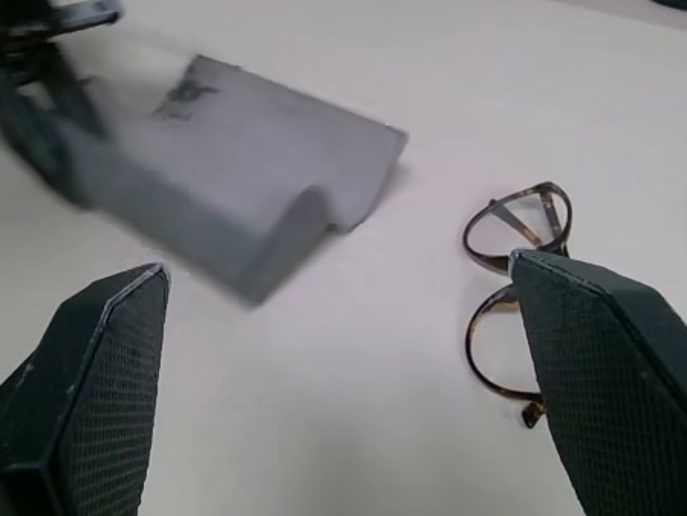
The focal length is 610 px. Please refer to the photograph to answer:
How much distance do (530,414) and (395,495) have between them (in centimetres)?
5.7

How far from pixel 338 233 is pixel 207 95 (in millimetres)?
133

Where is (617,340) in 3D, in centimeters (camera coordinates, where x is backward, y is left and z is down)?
(-7.4, -3.2, 1.0)

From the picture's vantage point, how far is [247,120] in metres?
0.343

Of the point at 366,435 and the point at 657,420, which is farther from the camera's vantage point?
the point at 366,435

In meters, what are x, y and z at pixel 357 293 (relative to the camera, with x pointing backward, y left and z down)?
(-0.259, -0.005, 0.015)

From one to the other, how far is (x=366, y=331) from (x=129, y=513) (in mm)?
173

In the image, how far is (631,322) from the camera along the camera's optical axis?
2.91 inches

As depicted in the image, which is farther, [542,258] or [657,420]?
[542,258]

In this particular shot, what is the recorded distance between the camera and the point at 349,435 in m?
0.207

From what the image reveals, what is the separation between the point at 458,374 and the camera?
0.234 metres

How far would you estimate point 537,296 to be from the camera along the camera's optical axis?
9.8 centimetres

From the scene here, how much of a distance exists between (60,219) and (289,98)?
0.497 ft

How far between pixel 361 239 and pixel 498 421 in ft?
0.341

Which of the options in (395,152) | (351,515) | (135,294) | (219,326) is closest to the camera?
(135,294)

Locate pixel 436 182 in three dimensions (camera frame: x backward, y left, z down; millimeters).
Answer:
(-322, -48, -40)

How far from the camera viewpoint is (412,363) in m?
0.235

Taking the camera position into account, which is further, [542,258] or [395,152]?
[395,152]

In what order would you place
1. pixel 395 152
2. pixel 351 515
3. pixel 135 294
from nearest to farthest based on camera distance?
pixel 135 294, pixel 351 515, pixel 395 152

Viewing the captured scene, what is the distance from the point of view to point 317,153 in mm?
325

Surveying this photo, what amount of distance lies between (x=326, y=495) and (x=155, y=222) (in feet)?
0.479

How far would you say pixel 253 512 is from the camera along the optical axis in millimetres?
184

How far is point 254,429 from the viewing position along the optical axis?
0.205 meters
